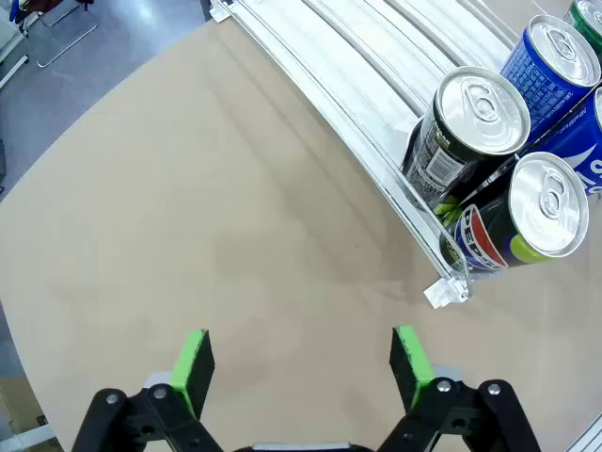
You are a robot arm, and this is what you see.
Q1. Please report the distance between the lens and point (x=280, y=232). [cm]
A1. I'd say 27.2 cm.

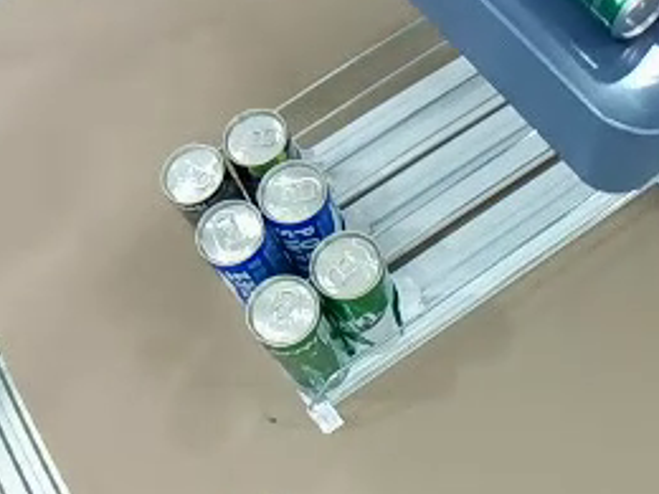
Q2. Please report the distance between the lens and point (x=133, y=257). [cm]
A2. I'd say 83.6 cm.

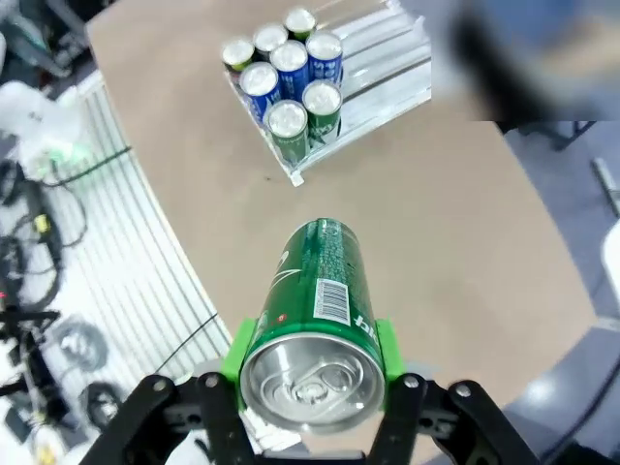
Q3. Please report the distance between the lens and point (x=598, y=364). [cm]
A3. I'd say 131.9 cm.

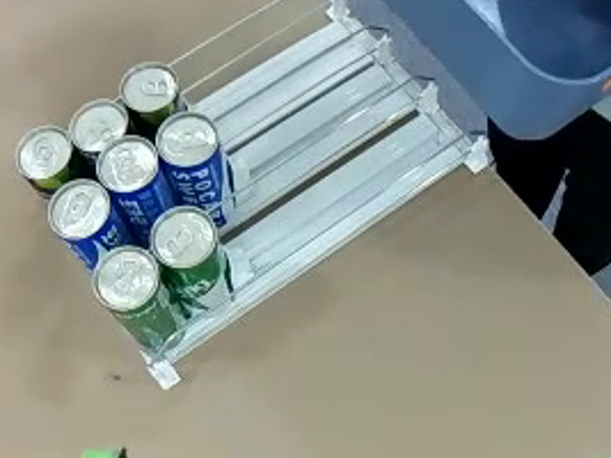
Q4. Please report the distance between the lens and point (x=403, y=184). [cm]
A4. I'd say 78.9 cm.

